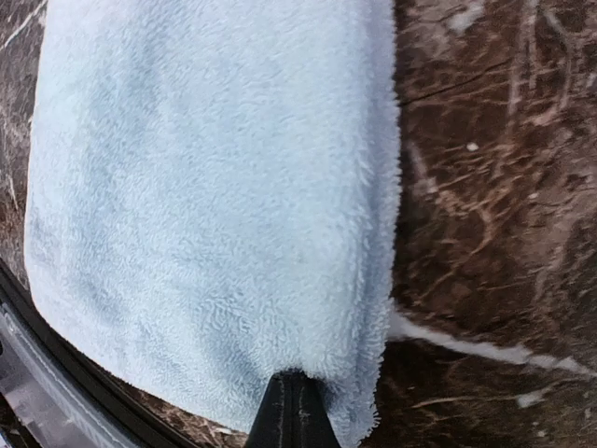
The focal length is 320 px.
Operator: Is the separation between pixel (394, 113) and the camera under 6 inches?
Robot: Yes.
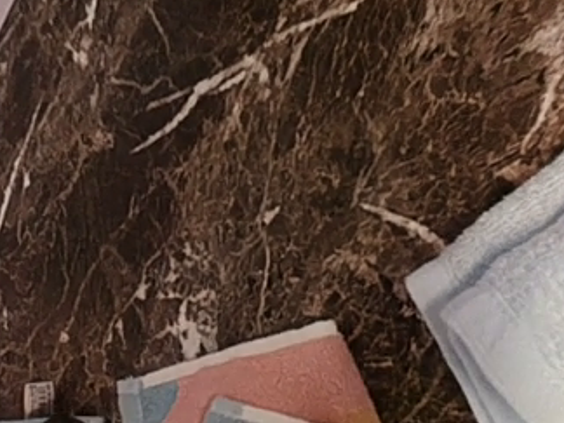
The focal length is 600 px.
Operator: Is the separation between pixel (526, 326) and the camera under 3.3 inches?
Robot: No.
